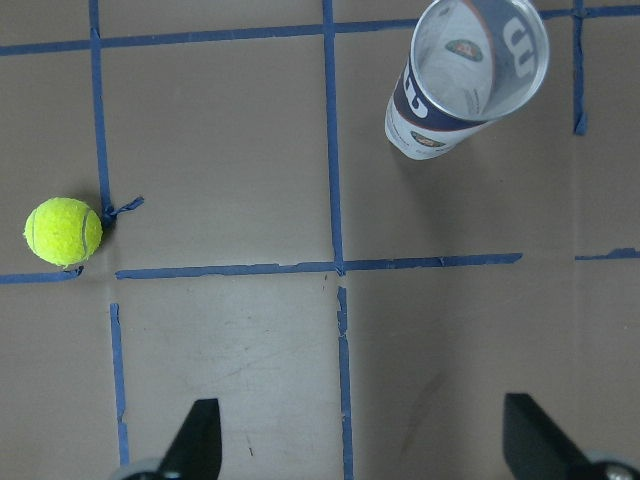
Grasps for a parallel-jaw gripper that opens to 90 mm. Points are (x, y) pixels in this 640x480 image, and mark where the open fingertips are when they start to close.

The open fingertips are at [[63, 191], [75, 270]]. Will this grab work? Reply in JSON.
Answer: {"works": true}

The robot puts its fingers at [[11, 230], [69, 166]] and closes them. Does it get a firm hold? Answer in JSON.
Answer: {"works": false, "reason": "slips"}

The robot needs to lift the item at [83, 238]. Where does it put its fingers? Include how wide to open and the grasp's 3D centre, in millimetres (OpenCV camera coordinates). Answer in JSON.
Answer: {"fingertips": [[65, 187], [75, 274]], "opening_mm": 86, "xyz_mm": [-250, -8, 455]}

